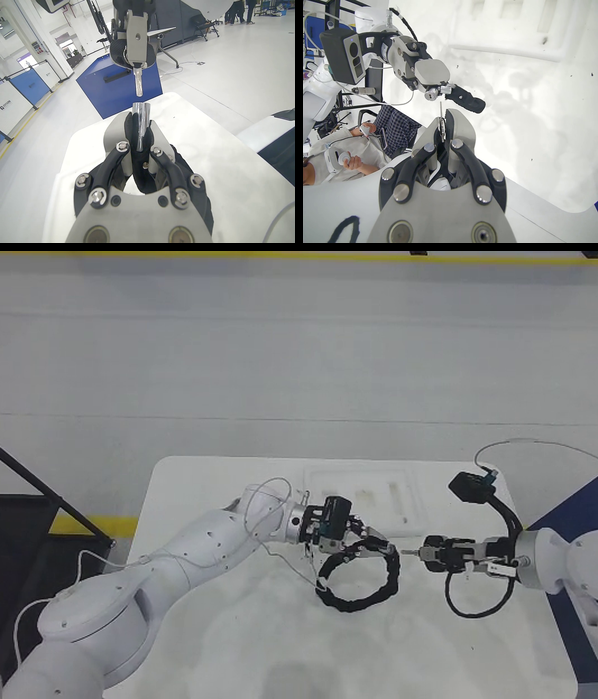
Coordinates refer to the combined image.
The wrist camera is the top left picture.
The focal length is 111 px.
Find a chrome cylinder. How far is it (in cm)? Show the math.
Location: (140, 119)
Opposite edges: (138, 151), (141, 102)
Size in pixels = √((141 − 138)² + (151 − 102)²) = 49 px
Actual size ≈ 4.9 cm
Distance = focal length × actual size ÷ size in pixels = 111 × 4.9 ÷ 49 = 11.1 cm
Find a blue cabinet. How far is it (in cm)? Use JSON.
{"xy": [108, 78], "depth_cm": 53.3}
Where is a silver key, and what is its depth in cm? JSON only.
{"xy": [139, 83], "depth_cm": 13.8}
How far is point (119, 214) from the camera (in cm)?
5.3
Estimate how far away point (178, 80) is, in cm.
201.6
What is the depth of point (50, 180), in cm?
117.1
